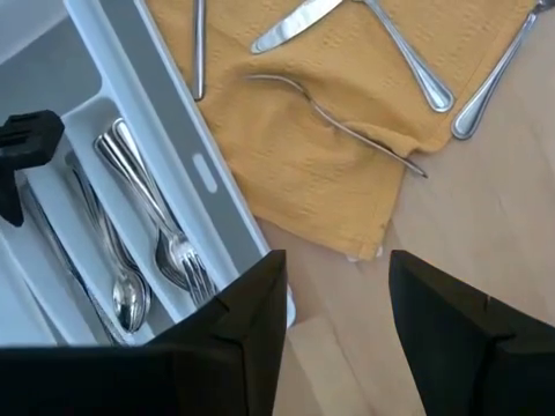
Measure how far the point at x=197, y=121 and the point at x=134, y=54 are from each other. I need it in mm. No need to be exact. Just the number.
98
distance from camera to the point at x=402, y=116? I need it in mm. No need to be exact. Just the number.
326
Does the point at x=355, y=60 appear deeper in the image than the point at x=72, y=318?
Nope.
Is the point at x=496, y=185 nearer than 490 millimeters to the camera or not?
Yep.
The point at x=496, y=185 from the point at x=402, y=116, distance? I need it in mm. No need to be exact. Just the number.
104
